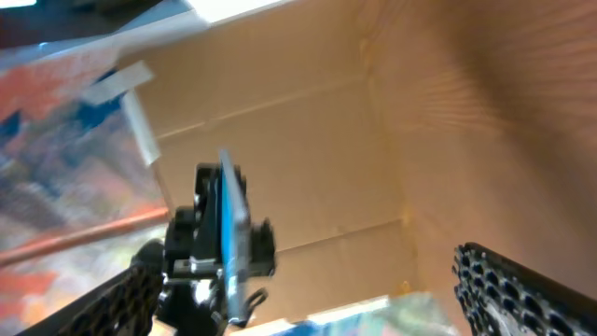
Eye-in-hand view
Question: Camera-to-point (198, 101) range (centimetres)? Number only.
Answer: 76.1

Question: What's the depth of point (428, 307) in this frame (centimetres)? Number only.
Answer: 83.1

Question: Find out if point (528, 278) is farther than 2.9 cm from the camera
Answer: yep

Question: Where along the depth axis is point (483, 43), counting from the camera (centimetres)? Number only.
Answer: 29.5

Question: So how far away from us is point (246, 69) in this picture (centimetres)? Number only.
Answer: 74.4

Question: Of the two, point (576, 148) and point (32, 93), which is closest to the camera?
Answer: point (576, 148)

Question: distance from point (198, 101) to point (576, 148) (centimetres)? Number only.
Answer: 72.0

